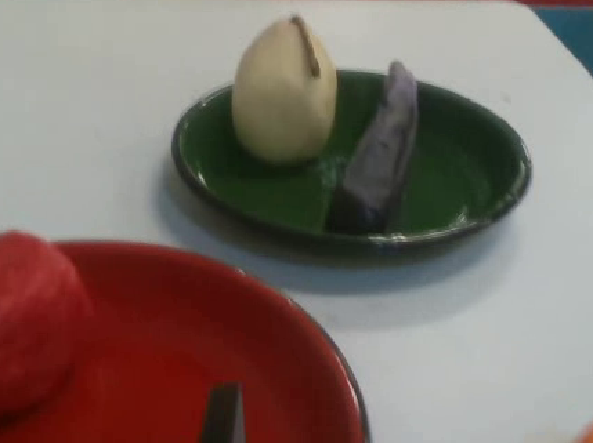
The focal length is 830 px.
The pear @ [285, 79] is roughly 66 mm across.
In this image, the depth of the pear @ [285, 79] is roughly 510 mm.
